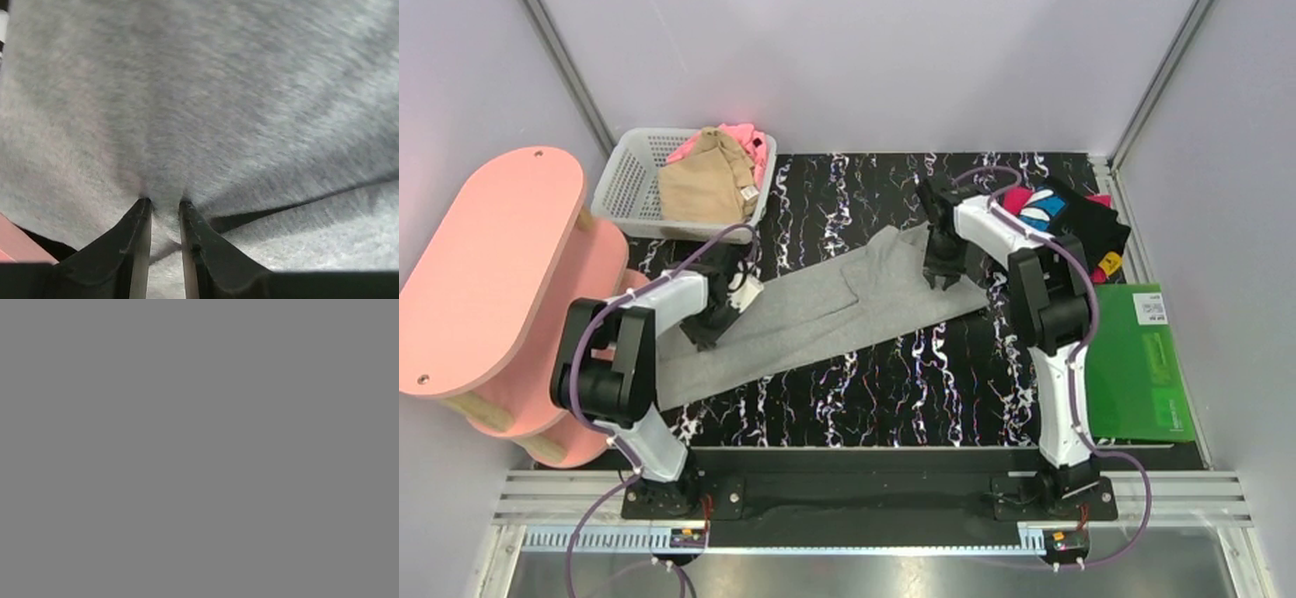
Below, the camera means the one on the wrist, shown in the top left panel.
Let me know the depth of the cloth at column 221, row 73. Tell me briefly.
The depth is 0.102 m.

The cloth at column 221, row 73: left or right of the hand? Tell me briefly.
Pretty sure it's right.

